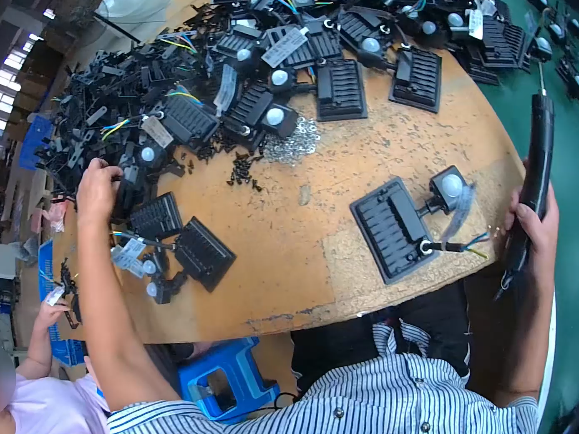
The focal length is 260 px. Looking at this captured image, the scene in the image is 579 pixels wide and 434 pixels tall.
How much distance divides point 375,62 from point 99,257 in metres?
0.459

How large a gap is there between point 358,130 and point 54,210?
0.930m

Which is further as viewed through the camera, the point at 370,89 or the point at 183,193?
the point at 183,193

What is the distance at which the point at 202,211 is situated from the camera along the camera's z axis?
40.4 centimetres

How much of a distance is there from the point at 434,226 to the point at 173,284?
1.252ft

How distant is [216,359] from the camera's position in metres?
0.826

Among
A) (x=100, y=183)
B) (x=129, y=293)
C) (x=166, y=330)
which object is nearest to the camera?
(x=100, y=183)

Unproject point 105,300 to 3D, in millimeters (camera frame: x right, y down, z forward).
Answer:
(-217, 105, 240)

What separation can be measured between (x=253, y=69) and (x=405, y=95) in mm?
242

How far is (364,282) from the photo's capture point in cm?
29.9

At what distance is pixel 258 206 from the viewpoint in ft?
1.204

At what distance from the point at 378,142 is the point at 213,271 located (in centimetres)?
29.7

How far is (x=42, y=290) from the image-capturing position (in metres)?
0.845

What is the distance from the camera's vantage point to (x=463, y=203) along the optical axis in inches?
8.22

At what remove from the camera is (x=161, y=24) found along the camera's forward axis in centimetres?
188.2

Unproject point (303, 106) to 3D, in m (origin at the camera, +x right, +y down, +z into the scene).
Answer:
(0.025, -0.168, 0.368)

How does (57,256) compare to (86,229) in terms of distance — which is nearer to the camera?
(86,229)

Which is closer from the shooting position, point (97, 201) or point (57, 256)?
point (97, 201)

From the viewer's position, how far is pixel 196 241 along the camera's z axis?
0.376m

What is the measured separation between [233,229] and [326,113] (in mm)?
217

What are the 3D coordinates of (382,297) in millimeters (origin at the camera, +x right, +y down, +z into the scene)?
(116, 96, 287)

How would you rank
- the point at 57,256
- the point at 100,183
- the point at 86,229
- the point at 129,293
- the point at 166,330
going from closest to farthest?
the point at 86,229
the point at 100,183
the point at 166,330
the point at 129,293
the point at 57,256

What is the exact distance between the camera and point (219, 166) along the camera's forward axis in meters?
0.405
